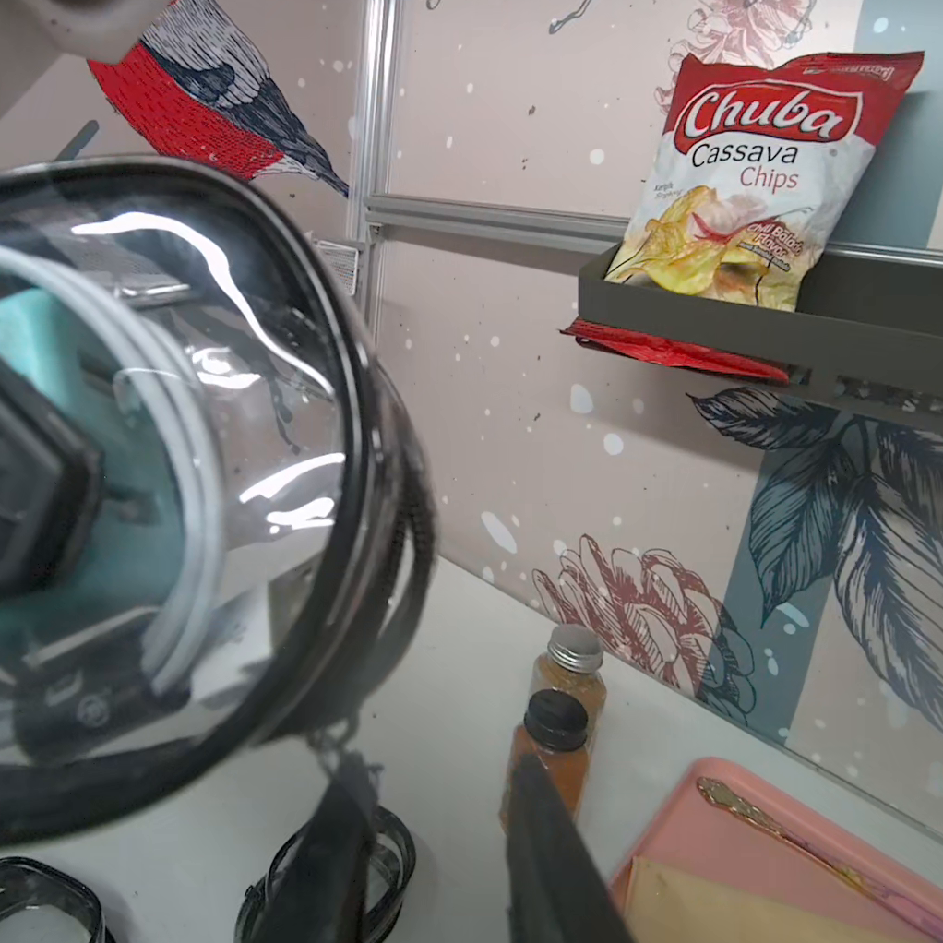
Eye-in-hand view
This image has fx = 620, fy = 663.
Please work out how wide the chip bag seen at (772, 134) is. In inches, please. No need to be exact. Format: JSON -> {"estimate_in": 6}
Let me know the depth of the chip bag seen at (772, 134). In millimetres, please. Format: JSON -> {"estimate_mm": 481}
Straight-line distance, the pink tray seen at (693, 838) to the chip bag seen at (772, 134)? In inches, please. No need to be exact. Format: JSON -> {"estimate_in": 20}
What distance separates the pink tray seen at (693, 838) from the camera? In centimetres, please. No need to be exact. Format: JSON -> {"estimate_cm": 47}
